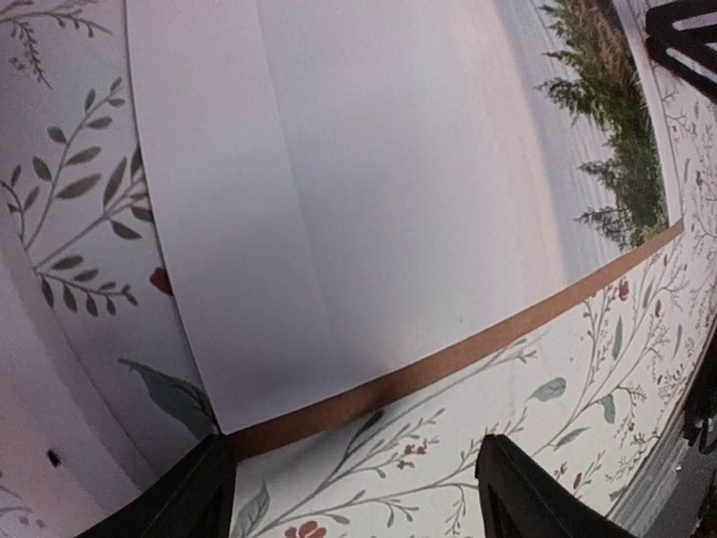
**Is pixel (658, 191) at less than 10 centimeters from the camera?
A. Yes
B. No**
B. No

**How much is the distance from pixel (171, 250) to pixel (198, 204) in cm?**
1.3 centimeters

**I'm trying to tell which is farther from the camera, pixel (123, 19) or pixel (400, 518).
A. pixel (123, 19)
B. pixel (400, 518)**
B. pixel (400, 518)

**Quick one: pixel (356, 87) or pixel (505, 265), which is farther out from the camera?
A. pixel (356, 87)
B. pixel (505, 265)**
B. pixel (505, 265)

**Distance of pixel (198, 204) from the lens?
A. 9.0 centimeters
B. 15.9 centimeters**
A. 9.0 centimeters

**Tell me how far it is between pixel (658, 191) and pixel (400, 518).
A. 7.6 centimeters
B. 13.3 centimeters
C. 23.1 centimeters**
C. 23.1 centimeters

